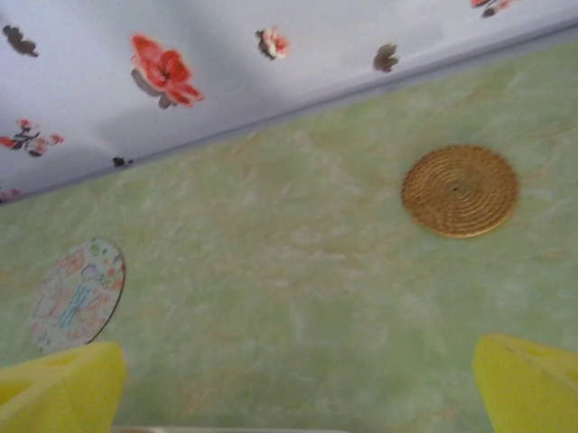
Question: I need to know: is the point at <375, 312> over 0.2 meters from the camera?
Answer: yep

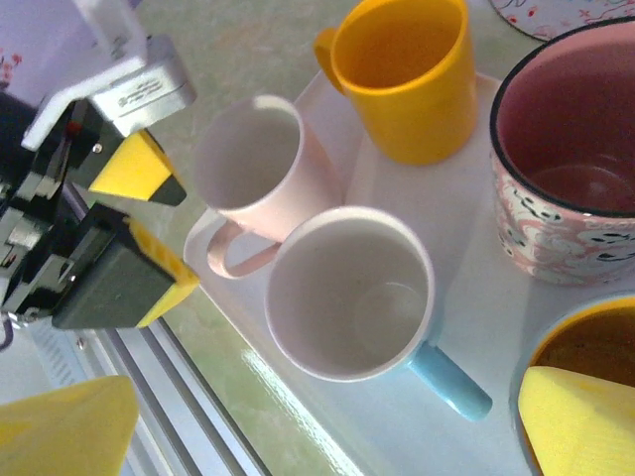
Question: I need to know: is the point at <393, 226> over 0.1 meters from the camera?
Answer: yep

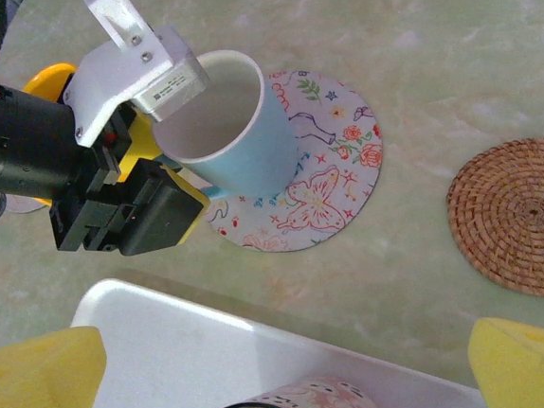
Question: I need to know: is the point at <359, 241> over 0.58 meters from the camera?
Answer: nope

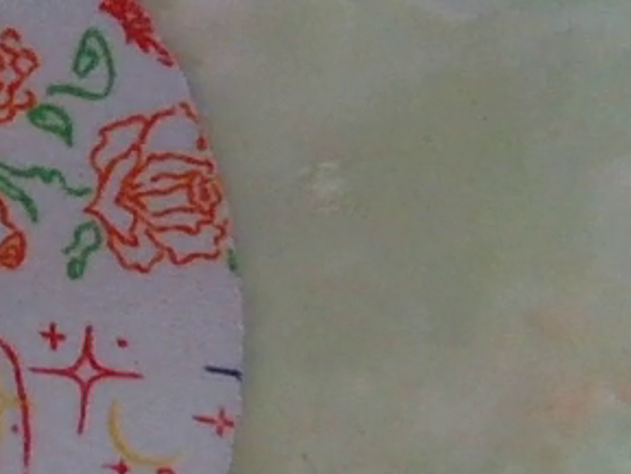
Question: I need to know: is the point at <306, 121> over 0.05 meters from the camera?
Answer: yep

